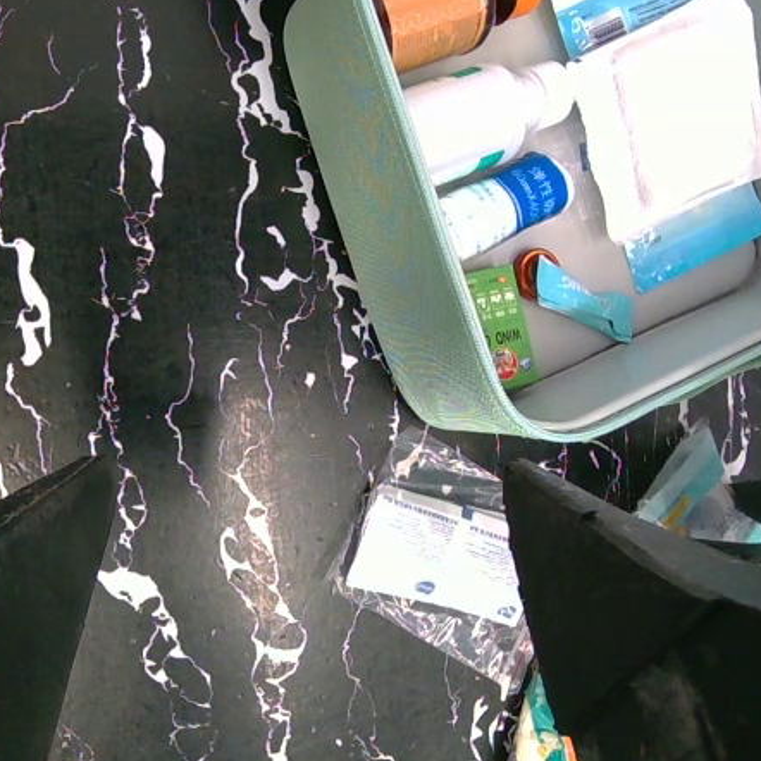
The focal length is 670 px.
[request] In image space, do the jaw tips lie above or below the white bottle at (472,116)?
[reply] Below
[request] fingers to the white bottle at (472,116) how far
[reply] 0.203 m
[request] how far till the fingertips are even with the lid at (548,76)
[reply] 0.221 m
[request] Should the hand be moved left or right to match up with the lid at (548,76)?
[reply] Right
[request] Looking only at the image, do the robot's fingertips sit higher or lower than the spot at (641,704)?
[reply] Higher
